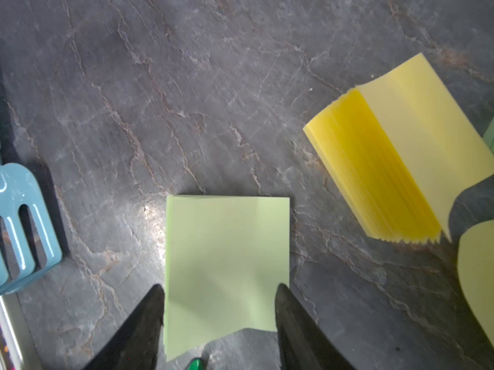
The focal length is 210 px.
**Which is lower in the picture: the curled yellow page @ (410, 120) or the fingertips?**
In the picture, the fingertips appear lower than the curled yellow page @ (410, 120).

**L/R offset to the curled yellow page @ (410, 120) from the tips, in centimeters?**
To line the gripper up with the curled yellow page @ (410, 120), it needs to move 11.3 centimeters right.

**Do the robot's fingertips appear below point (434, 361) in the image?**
No.

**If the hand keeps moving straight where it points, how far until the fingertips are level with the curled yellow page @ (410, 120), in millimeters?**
Counting only the direction the gripper points, the curled yellow page @ (410, 120) is ahead of the jaw tips by 62 millimeters.

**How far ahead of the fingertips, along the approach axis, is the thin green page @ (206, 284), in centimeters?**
The thin green page @ (206, 284) lies ahead of the gripper tips, along the gripper axis, by 1.8 centimeters.

